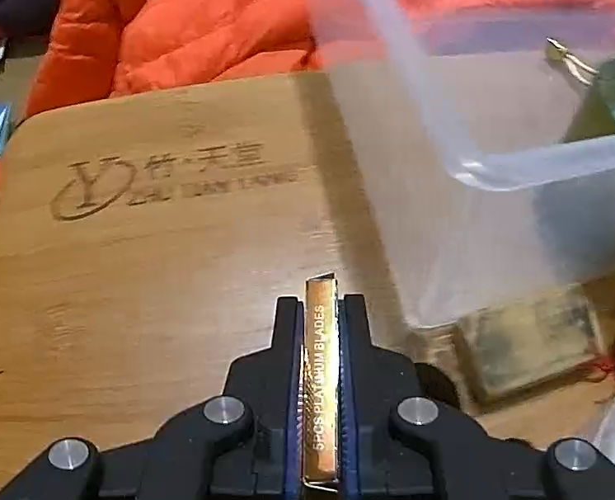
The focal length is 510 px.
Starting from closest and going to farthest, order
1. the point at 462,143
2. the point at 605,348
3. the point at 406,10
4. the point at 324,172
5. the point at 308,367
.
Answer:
the point at 462,143 → the point at 308,367 → the point at 605,348 → the point at 324,172 → the point at 406,10

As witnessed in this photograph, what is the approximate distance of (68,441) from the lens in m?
0.071

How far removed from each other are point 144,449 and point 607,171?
91mm

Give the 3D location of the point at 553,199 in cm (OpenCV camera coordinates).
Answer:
(4.5, -0.8, 8.5)

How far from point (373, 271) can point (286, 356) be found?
56mm

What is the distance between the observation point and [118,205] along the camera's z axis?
0.526ft

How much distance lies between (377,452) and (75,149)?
0.154 metres

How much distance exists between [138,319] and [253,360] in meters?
0.056

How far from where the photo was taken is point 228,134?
17.5cm

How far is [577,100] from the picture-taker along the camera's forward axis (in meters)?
0.187

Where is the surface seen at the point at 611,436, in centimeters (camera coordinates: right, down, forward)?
(6.8, 4.5, 9.5)

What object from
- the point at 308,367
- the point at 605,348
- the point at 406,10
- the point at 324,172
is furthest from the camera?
the point at 406,10

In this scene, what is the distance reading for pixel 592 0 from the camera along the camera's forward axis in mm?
222

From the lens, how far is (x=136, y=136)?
17.6cm

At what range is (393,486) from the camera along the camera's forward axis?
0.228 feet

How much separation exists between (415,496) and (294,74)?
0.164 m

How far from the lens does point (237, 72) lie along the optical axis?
0.227 metres

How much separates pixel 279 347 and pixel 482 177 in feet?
0.171

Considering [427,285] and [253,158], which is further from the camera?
[253,158]

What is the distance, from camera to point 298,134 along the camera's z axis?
175 mm

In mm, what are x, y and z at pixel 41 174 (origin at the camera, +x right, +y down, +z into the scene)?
(-98, -25, 167)

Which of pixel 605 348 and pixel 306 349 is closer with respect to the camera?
pixel 306 349

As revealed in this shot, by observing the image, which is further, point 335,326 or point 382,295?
point 382,295
